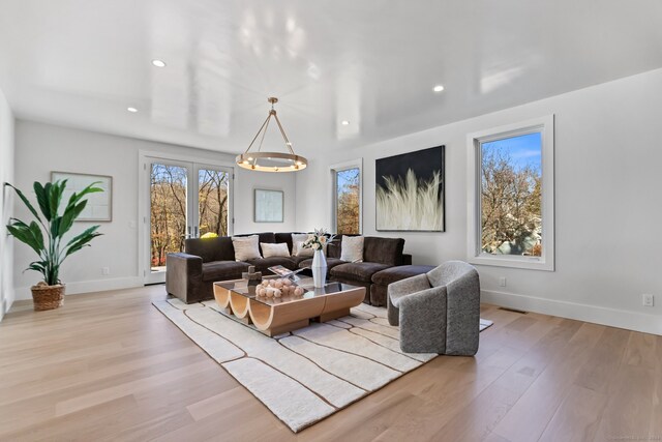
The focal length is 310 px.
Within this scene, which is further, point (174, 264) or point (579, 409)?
point (174, 264)

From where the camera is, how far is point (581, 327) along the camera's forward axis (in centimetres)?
316

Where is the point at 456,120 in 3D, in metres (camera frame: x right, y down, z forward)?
(1.80, -1.44, 4.39)

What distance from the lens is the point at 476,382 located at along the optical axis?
82.4 inches

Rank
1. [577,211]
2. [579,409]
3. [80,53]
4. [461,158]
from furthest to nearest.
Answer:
[461,158]
[577,211]
[80,53]
[579,409]

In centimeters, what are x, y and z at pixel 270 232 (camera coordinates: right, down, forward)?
(-128, 24, 650)

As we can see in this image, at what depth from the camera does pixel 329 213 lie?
6.46 metres

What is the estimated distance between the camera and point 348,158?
20.0 feet

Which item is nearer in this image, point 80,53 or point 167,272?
point 80,53

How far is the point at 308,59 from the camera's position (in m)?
2.78

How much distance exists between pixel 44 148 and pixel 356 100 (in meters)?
4.65

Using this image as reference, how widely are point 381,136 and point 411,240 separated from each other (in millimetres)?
1817

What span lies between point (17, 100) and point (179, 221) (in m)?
2.65

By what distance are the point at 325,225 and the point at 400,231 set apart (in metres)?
1.89

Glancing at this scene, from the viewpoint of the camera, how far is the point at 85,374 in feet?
7.27

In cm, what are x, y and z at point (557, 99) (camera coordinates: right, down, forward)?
(264, -141, 357)

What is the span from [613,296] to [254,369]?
3.65 m

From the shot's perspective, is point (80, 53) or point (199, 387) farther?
point (80, 53)

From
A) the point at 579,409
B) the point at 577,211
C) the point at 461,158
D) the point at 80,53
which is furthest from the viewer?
the point at 461,158

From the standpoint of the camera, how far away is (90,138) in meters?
4.90

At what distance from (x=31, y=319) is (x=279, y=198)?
4574 mm

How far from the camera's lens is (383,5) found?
2.11m

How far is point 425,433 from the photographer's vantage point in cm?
159
